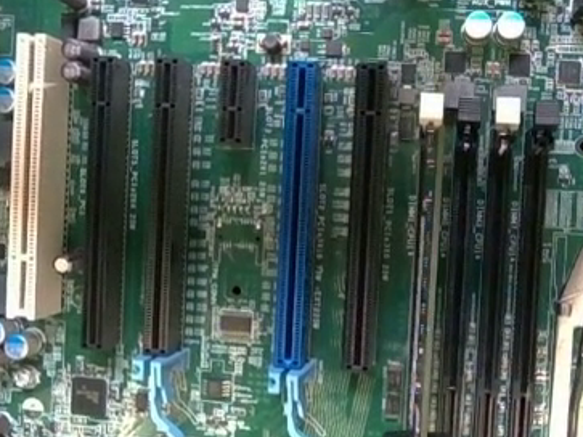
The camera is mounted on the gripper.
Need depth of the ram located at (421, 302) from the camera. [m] The depth is 0.187 meters.
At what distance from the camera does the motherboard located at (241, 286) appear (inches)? It's 7.9 inches away.
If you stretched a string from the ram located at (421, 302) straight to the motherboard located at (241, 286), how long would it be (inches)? That's roughly 2.2 inches.
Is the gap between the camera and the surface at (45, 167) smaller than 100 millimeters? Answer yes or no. No.
